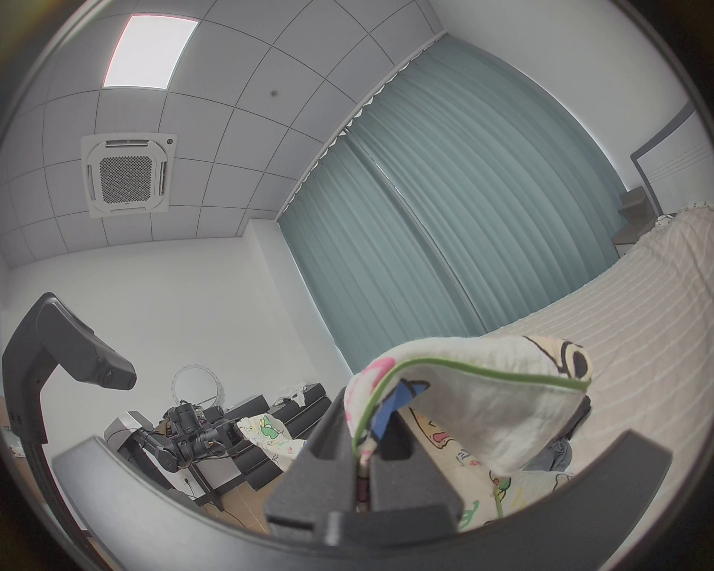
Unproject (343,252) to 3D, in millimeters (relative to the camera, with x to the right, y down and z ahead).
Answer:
(-155, -369, 2154)

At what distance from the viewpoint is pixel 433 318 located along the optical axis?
1670 mm

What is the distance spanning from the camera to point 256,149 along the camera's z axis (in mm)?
1612

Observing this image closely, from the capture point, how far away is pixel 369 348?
7.055ft

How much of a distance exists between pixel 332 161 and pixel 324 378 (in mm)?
2553

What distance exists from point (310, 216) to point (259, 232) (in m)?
0.800

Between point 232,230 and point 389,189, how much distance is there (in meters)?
2.301

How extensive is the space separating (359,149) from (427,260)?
1.387 metres

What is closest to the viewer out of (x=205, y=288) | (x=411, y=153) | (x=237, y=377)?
(x=411, y=153)

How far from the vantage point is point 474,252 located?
138.6cm

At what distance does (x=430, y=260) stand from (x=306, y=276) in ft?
5.367

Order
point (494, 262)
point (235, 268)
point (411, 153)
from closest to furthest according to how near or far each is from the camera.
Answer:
point (494, 262)
point (411, 153)
point (235, 268)

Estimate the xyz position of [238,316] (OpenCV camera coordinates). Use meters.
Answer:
(-1.464, 0.385, 2.131)

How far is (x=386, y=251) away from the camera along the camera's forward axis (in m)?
1.842

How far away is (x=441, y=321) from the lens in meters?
1.624

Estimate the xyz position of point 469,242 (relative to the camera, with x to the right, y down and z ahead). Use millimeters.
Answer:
(908, -349, 1392)

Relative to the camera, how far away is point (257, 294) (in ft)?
8.037

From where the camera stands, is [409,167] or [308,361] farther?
[308,361]

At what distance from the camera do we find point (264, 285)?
242.3 centimetres

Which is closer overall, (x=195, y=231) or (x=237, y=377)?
(x=237, y=377)

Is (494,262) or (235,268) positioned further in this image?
(235,268)

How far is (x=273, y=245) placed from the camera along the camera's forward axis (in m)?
2.557

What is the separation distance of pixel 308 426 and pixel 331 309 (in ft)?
4.465
